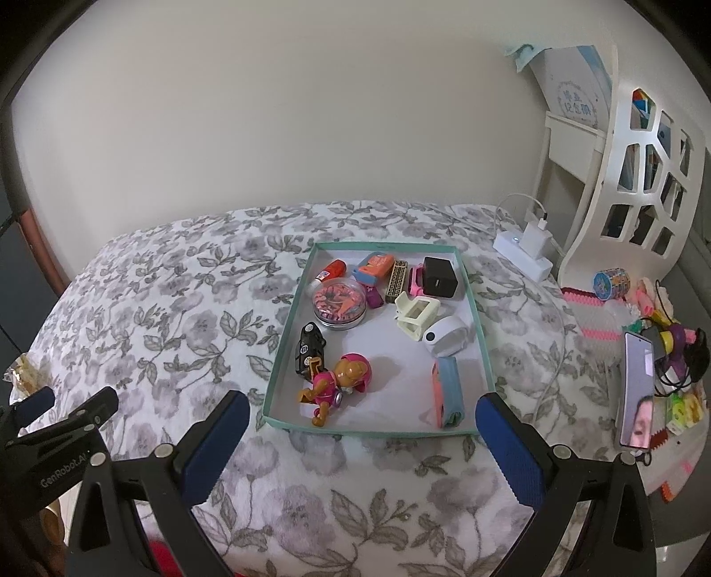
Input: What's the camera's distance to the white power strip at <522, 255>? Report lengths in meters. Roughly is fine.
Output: 0.40 meters
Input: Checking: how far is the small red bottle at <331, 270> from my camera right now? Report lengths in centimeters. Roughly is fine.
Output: 39 centimeters
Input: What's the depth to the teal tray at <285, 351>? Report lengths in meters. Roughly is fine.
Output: 0.31 meters
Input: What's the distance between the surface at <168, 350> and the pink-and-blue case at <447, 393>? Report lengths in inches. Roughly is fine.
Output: 15 inches
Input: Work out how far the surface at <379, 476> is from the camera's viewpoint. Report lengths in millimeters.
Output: 221 millimeters
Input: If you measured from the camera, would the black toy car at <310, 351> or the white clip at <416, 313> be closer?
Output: the black toy car
